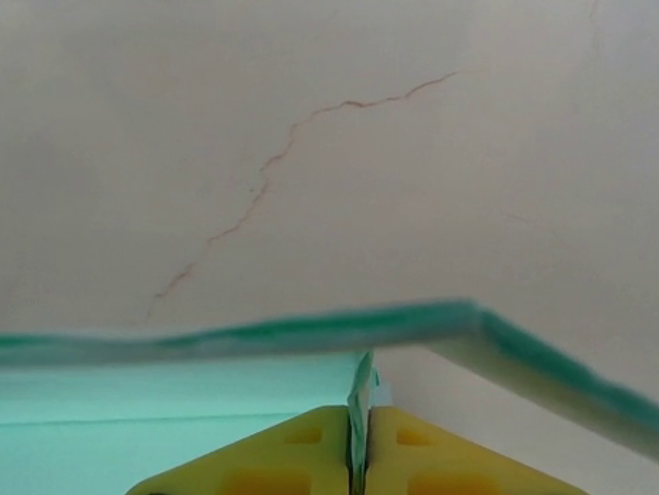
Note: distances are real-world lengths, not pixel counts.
From the point at 403,253 to the point at 581,231 it is 6.9 centimeters.
Straight-line distance, the point at 143,132 to the point at 156,309: 7.5 centimeters.
The Euclidean distance from the point at 348,312 to the point at 618,239 measures 10.6 centimeters.
The distance from the camera to the point at 403,253 is 21.1 centimeters.
The z-distance from the camera to the point at 348,312 is 20.6 centimeters.
By my estimate, the point at 156,309 is 20.9 centimeters from the camera.
